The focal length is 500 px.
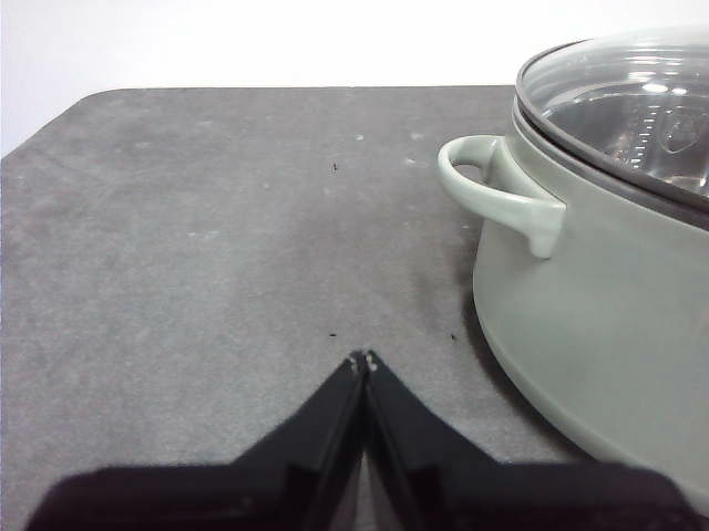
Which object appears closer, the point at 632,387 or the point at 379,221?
the point at 632,387

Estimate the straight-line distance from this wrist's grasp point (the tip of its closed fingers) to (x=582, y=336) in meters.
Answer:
0.107

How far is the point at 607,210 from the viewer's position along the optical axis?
0.577 feet

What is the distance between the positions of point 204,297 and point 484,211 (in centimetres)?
21.0

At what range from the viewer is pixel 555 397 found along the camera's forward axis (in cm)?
21.9

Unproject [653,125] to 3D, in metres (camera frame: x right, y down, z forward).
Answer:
(0.175, -0.085, 0.306)

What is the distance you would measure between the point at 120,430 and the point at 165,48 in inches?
23.58

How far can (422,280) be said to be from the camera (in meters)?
0.352

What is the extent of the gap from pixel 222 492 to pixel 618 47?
32.8 centimetres

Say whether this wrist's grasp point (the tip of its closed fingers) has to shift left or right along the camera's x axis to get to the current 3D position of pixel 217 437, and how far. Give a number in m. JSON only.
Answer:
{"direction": "left", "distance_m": 0.071}

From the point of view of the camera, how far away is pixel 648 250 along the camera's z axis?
0.548 ft

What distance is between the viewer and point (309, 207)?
17.17 inches

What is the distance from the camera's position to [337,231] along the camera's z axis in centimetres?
40.4

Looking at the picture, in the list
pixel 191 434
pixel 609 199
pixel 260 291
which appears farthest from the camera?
pixel 260 291

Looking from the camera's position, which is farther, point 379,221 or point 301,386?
point 379,221

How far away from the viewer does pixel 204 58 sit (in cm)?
70.0

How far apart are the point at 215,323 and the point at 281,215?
0.452ft

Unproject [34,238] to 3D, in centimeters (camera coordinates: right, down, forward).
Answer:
(-25.4, -2.2, 39.2)

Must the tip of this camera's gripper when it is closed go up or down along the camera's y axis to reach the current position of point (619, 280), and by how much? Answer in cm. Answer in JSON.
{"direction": "up", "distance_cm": 2.2}

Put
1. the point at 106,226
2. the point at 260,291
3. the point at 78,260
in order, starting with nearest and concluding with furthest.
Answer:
the point at 260,291 < the point at 78,260 < the point at 106,226

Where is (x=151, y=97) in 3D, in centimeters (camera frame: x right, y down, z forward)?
(-28.6, -22.8, 68.4)

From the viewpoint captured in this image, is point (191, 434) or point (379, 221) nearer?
point (191, 434)

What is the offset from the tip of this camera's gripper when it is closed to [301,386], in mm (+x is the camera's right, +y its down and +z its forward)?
(-33, 39, 142)

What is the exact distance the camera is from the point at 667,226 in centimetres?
16.0

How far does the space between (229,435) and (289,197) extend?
24.9 centimetres

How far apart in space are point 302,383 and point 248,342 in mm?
47

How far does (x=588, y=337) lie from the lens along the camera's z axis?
0.640ft
